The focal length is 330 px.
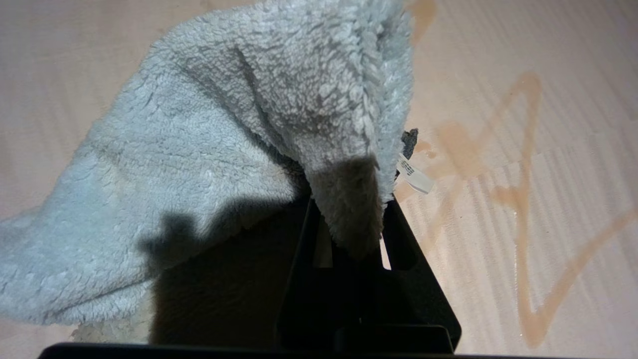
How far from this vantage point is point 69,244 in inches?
5.29

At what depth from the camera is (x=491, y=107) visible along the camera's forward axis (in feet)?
0.686

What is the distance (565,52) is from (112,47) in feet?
0.971

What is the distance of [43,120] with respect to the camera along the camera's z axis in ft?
0.510

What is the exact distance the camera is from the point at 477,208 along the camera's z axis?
19.2cm

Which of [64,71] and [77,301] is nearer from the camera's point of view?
[77,301]

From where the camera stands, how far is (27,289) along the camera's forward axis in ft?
0.415

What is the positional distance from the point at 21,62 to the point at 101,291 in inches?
4.78

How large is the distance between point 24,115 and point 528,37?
309mm

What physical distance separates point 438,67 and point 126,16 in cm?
18.5

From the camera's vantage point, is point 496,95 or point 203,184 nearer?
point 203,184

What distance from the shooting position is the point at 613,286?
20.0 cm

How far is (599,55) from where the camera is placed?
0.240m

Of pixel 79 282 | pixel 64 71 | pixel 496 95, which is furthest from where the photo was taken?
pixel 496 95

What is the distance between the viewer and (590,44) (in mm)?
240

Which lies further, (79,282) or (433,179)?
(433,179)

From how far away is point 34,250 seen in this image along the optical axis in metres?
0.130

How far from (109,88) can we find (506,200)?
0.232 meters

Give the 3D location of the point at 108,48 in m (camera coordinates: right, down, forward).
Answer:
(-0.110, -0.071, 0.169)

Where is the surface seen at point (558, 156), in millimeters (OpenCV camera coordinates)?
(158, -18, 212)

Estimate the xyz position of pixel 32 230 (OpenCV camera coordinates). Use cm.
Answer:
(-11.9, 1.9, 13.4)

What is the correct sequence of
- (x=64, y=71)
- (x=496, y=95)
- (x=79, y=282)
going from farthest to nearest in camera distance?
(x=496, y=95), (x=64, y=71), (x=79, y=282)

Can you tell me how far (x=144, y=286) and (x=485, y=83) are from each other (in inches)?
9.06
